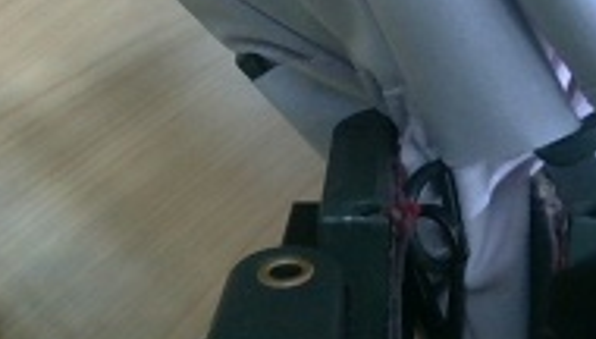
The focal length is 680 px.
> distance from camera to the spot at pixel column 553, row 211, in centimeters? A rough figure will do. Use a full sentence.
Seen from the camera, the spot at pixel column 553, row 211 lies at a depth of 8 cm.
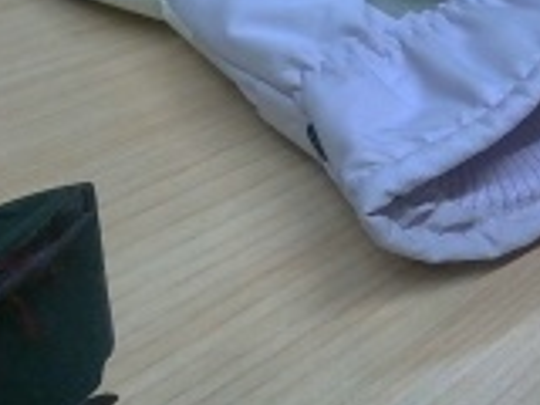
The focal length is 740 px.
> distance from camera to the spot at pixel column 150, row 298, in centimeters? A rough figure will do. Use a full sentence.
Seen from the camera, the spot at pixel column 150, row 298 lies at a depth of 18 cm.
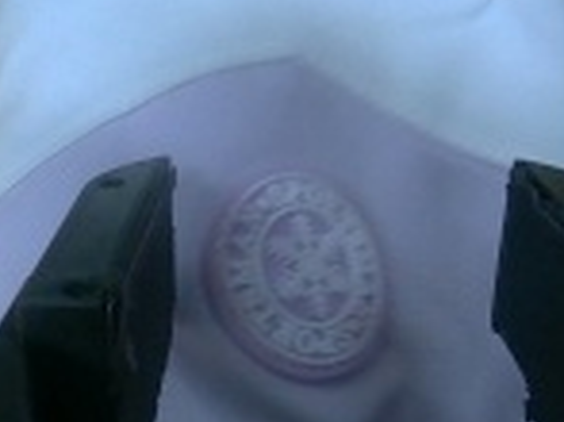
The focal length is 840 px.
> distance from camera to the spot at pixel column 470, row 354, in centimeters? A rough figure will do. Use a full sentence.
Seen from the camera, the spot at pixel column 470, row 354 lies at a depth of 12 cm.
